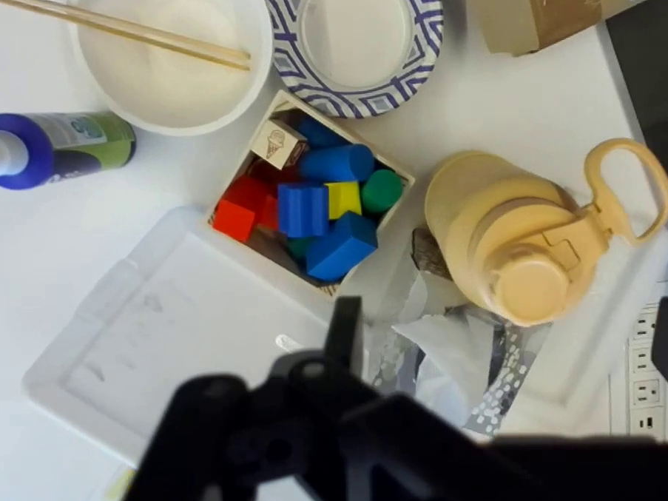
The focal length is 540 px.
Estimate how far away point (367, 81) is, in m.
0.497
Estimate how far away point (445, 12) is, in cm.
49.0
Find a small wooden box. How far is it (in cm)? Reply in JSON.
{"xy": [286, 109], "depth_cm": 45.6}
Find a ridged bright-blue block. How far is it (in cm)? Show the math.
Pixel: (302, 197)
Edge pixels: (303, 183), (303, 237)
Size in pixels = 237 − 183 = 54 px
Physical size ≈ 4.5 cm
Depth = focal length × physical size ÷ size in pixels = 540 × 4.5 ÷ 54 = 45.0 cm
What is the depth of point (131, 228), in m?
0.529
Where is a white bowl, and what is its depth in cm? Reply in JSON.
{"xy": [178, 94], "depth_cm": 47.5}
